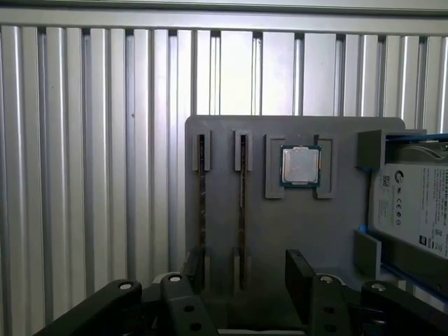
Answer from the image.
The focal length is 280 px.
Prompt: Judge whether the spot at pixel x=220, y=208 lies more than 20 inches away from the camera. Answer yes or no.
Response: No

Prompt: Distance between the grey holder at x=330, y=231 and the spot at pixel x=293, y=60 please
[inches]
Response: 6.4 inches

Prompt: In the actual world, the ribbed metal table at x=92, y=175 is how far from the processor chip at x=300, y=165, in inches?
Response: 7.6 inches

Prompt: Does the grey holder at x=330, y=231 fall at a range of less than 4 inches from the camera? Answer yes or no.
Response: No

Prompt: Relative to the camera, is the hard drive at x=414, y=203 nearer than the ribbed metal table at x=92, y=175? Answer yes or no.
Response: Yes

Prompt: The processor chip at x=300, y=165 — depth, in inches?
Response: 9.6 inches

Prompt: How far does the spot at pixel x=226, y=123 lie from the point of view of this shot, in inches?
Response: 9.9 inches

Prompt: Where along the depth axis is the spot at pixel x=31, y=79, counting from the camera, in inches?
Response: 9.9 inches

